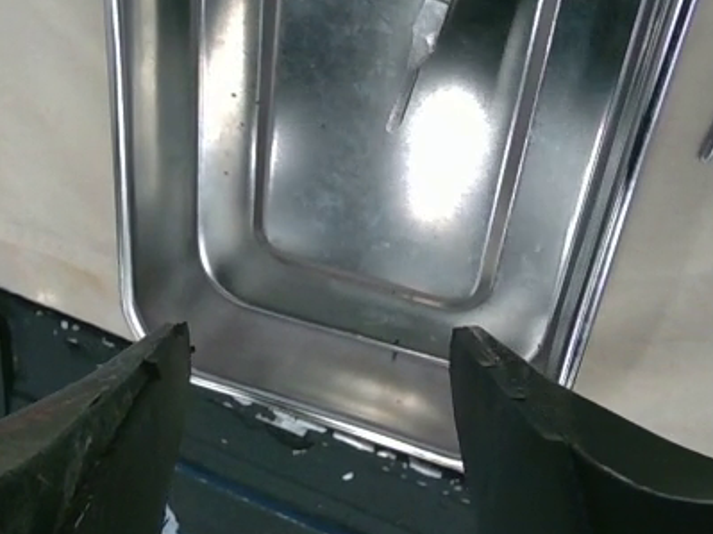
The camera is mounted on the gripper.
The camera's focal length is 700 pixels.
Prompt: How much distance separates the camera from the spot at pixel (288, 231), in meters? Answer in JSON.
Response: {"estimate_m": 0.274}

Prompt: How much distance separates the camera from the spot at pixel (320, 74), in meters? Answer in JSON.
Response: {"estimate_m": 0.238}

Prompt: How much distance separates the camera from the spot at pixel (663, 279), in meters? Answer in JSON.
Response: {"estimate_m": 0.234}

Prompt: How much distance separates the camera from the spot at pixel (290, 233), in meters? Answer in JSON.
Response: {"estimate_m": 0.274}

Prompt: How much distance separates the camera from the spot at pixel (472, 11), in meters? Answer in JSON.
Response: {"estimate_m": 0.213}

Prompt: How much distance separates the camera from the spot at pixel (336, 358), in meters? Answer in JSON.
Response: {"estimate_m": 0.279}

